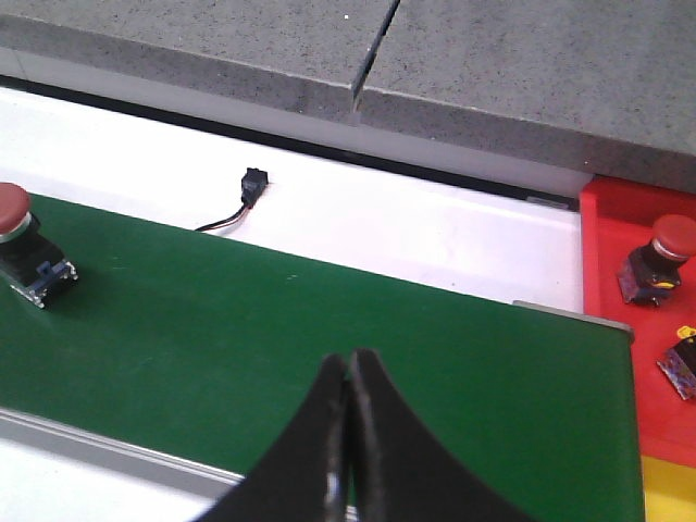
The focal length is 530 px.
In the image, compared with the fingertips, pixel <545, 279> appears higher.
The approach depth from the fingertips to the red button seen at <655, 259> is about 282 millimetres.
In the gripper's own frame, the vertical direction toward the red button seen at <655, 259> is down.
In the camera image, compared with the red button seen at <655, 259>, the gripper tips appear lower.
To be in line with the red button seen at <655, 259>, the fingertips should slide 229 millimetres right.
